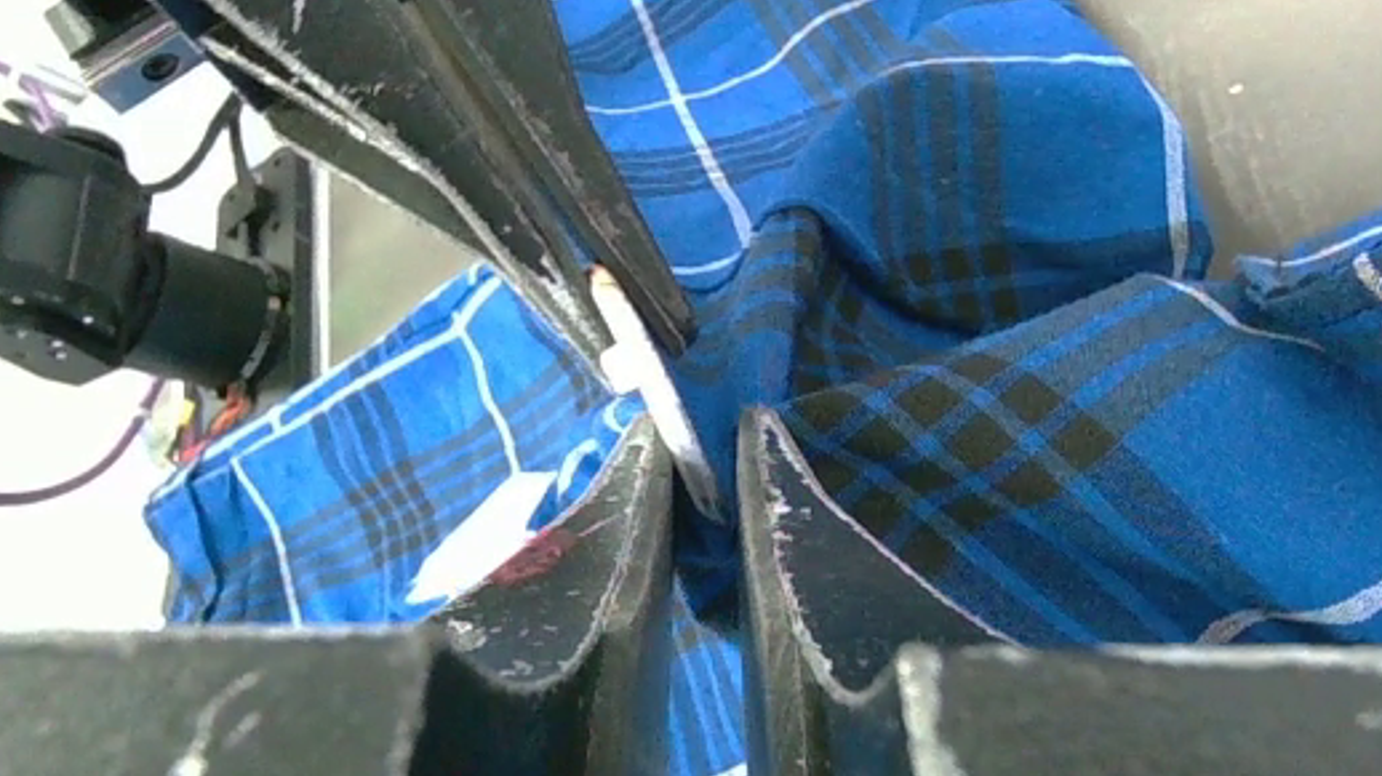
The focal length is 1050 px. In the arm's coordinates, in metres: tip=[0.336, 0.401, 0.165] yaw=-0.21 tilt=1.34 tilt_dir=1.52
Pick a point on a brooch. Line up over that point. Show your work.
Brooch: pixel (646, 356)
Going straight down, the gripper lands at: (713, 430)
Offset right in the picture ≈ 0.001 m
Offset up in the picture ≈ 0.005 m
Picture right, in the arm's axes = (cos(yaw), sin(yaw)) = (cos(-0.21), sin(-0.21)) = (0.978, -0.208)
Picture up, in the arm's axes = (-sin(yaw), cos(yaw)) = (0.208, 0.978)
Move = offset right * picture right + offset up * picture up = 0.001 * (0.978, -0.208) + 0.005 * (0.208, 0.978) = (0.002, 0.005) m
Target = tip + move = (0.336, 0.401) + (0.002, 0.005) = (0.338, 0.406) m
Distance to move = sqrt(0.002^2 + 0.005^2) = 0.005 m
Lined up to begin with (within 0.02 m)? 0.005 < 0.02, so yes
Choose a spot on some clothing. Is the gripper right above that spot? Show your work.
Clothing: pixel (953, 414)
Going straight down, the gripper lands at: (713, 430)
Offset right in the picture ≈ 0.028 m
Offset up in the picture ≈ 0.002 m
Picture right, in the arm's axes = (cos(yaw), sin(yaw)) = (cos(-0.21), sin(-0.21)) = (0.978, -0.208)
Picture up, in the arm's axes = (-sin(yaw), cos(yaw)) = (0.208, 0.978)
Move = offset right * picture right + offset up * picture up = 0.028 * (0.978, -0.208) + 0.002 * (0.208, 0.978) = (0.028, -0.004) m
Target = tip + move = (0.336, 0.401) + (0.028, -0.004) = (0.364, 0.397) m
Distance to move = sqrt(0.028^2 + (-0.004)^2) = 0.028 m
Lined up (within 0.02 m)? 0.028 >= 0.02, so no
